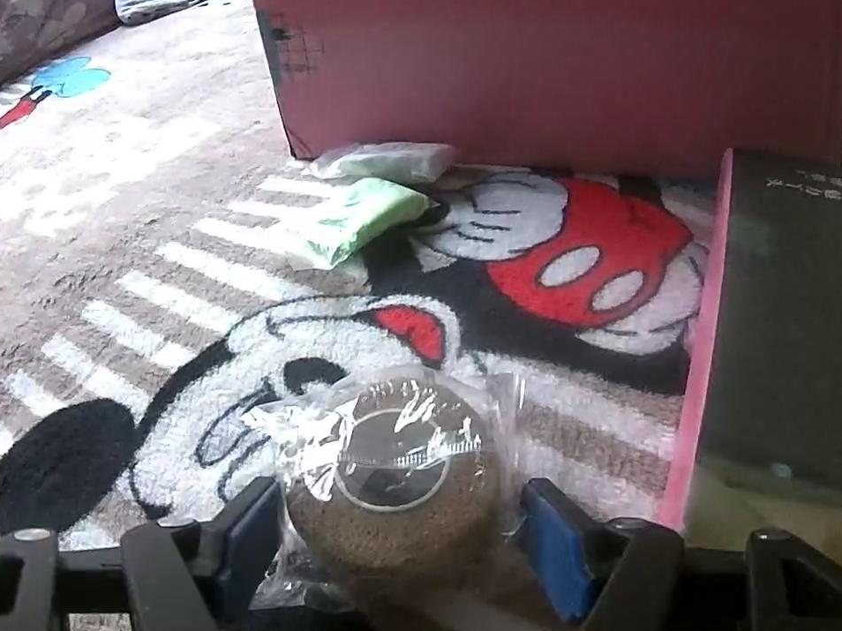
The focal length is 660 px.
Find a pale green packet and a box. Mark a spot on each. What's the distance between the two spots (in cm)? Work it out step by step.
Pale green packet: at (334, 229), depth ≈ 25.4 cm
Box: at (584, 38), depth ≈ 23.7 cm
Difference in the image plane ≈ 12.6 cm
Depth difference = 25.4 - 23.7 = 1.7 cm
Total distance = sqrt(difference in the image plane^2 + depth difference^2) = sqrt(12.6^2 + 1.7^2) = 12.7 cm
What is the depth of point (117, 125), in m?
0.43
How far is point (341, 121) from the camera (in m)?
0.31
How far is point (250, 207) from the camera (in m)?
0.30
